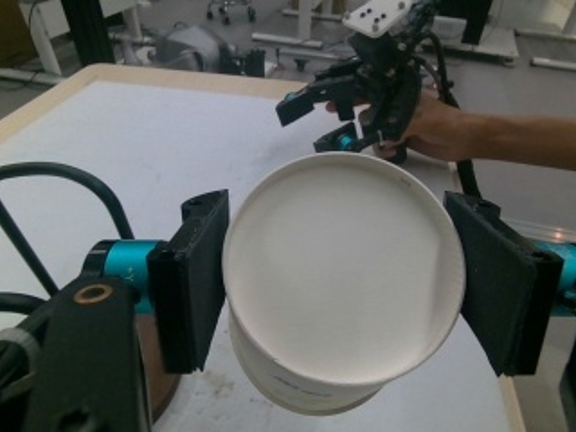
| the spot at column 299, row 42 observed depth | 108 in |
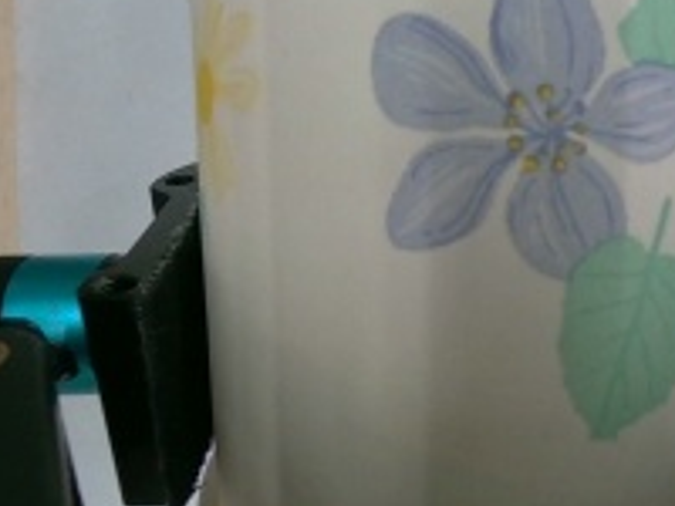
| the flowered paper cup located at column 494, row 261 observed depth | 2 in |
